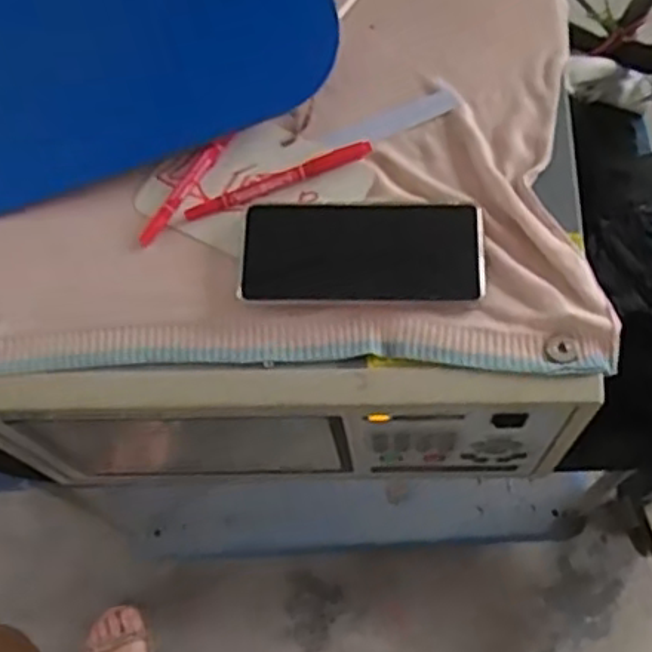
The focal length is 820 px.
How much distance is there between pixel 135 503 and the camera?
1.160 meters

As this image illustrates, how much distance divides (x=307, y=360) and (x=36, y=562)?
0.943 meters

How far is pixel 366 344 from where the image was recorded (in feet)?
1.733

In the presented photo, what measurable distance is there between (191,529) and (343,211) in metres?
0.764

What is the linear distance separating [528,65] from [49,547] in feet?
3.437

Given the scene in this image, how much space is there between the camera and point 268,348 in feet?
1.749

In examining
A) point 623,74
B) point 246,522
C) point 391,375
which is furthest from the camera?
point 246,522

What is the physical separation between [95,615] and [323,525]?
0.381m

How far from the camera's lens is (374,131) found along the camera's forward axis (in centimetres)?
59.2

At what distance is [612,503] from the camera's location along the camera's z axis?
1265 millimetres

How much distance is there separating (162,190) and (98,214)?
47 millimetres

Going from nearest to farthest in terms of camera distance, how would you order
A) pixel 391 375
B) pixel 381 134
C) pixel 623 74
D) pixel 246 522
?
1. pixel 391 375
2. pixel 381 134
3. pixel 623 74
4. pixel 246 522

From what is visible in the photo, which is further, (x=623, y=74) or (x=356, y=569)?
(x=356, y=569)

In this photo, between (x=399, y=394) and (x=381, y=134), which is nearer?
(x=399, y=394)

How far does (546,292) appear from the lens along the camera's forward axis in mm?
524

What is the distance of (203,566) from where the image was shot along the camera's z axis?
1.273 metres

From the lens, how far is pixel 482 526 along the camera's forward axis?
3.893 feet

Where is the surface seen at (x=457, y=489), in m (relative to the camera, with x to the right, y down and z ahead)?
(0.194, 0.241, 1.194)

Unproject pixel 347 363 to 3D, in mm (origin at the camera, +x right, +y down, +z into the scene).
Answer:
(14, 24, 528)

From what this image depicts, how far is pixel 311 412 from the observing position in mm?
539

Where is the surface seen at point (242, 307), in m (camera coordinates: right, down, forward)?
(-0.054, -0.012, 0.540)

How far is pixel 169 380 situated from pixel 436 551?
33.64 inches

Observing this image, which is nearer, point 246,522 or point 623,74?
point 623,74
